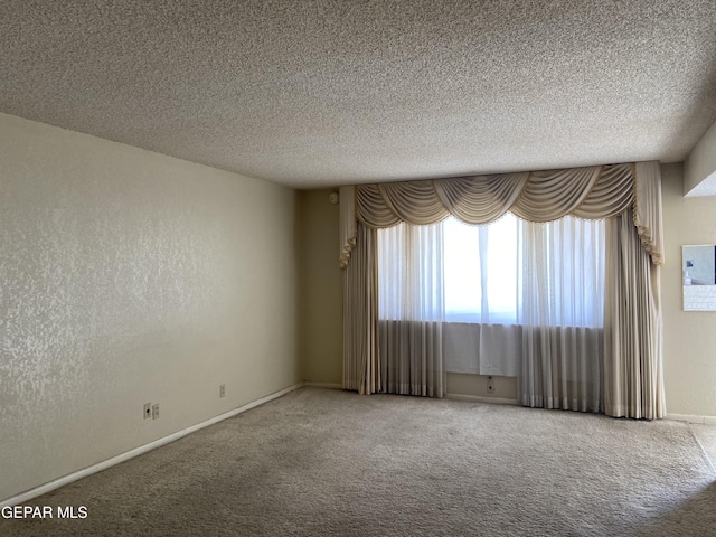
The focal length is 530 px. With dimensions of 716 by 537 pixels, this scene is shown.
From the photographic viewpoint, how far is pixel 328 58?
8.18 feet

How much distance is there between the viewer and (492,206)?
18.3 ft

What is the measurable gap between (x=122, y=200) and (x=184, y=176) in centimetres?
75

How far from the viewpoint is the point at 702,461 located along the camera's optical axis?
396 cm

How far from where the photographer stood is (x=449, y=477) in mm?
3713

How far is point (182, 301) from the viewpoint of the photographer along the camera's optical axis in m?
4.73

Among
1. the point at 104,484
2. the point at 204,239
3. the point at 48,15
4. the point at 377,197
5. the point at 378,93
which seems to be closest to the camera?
the point at 48,15

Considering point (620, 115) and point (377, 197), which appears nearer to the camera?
point (620, 115)

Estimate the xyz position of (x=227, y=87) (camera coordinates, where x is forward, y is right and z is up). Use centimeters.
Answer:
(288, -71, 98)

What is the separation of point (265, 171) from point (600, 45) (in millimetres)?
3587

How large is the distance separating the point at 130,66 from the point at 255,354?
3693 millimetres

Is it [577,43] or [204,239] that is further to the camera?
[204,239]

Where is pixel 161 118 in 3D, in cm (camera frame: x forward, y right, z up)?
(344, -127, 97)

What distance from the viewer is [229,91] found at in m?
2.93

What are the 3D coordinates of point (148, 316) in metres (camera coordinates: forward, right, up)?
(4.35, -1.72, -0.39)

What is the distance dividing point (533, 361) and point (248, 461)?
3060mm

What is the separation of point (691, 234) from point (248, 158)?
4.17 meters

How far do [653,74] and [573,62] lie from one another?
0.51m

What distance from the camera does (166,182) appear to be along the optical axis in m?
4.57

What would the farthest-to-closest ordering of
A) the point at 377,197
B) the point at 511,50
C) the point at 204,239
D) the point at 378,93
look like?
the point at 377,197 > the point at 204,239 > the point at 378,93 > the point at 511,50

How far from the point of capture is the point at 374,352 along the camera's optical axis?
20.3ft

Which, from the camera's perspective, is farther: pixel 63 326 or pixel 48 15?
pixel 63 326

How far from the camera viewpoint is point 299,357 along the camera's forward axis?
21.6 feet
